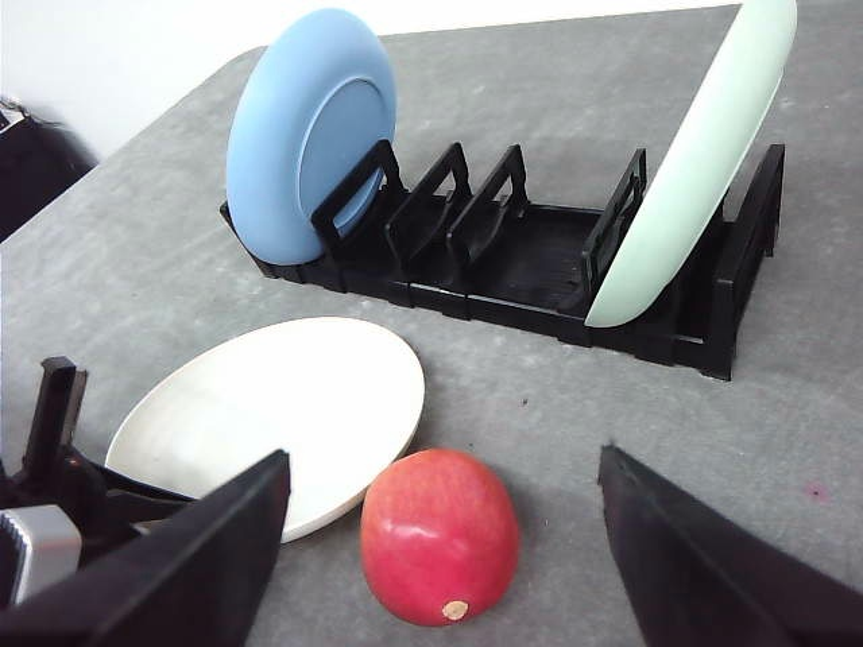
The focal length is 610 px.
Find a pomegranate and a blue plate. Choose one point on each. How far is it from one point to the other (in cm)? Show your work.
Pomegranate: at (438, 529), depth ≈ 26.7 cm
Blue plate: at (316, 107), depth ≈ 41.0 cm
Offset across the image ≈ 24.9 cm
Depth offset = 41.0 - 26.7 = 14.3 cm
Straight-line distance = sqrt(offset across the image^2 + depth offset^2) = sqrt(24.9^2 + 14.3^2) = 28.7 cm
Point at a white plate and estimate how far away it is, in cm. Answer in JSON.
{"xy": [328, 390], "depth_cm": 43.6}
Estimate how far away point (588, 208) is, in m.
0.480
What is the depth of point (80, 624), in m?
0.068
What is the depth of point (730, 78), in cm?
23.6
